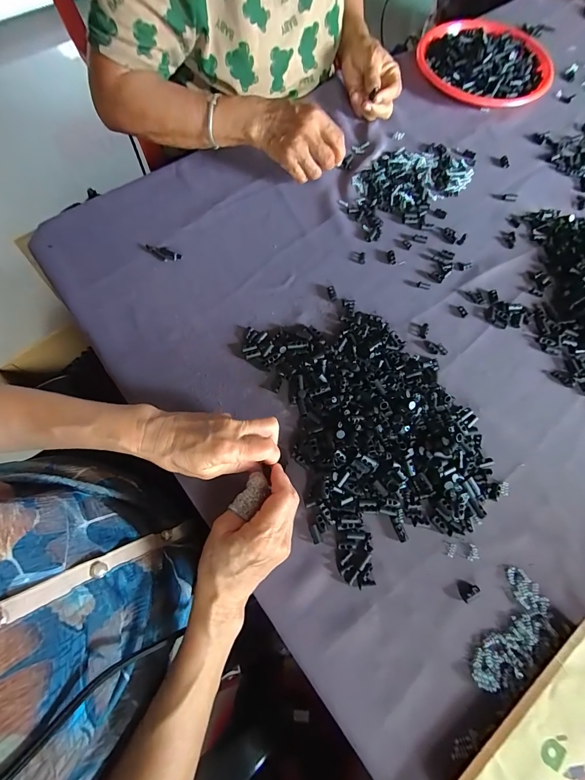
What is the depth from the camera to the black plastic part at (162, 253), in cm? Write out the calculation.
Edge pixels: (145, 245), (178, 260)
True size across the line of sight ≈ 4.8 cm
Size in pixels = sqrt((178 - 145)^2 + (260 - 245)^2) = 36 px
Focal length ≈ 340 px
Distance from the camera = focal length * true size / size in pixels = 340 * 4.8 / 36 = 45.3 cm
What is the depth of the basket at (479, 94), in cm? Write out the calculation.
Edge pixels: (417, 46), (554, 80)
True size across the line of sight ≈ 24.5 cm
Size in pixels = sqrt((554 - 417)^2 + (80 - 46)^2) = 141 px
Distance from the camera = focal length * true size / size in pixels = 340 * 24.5 / 141 = 59.1 cm
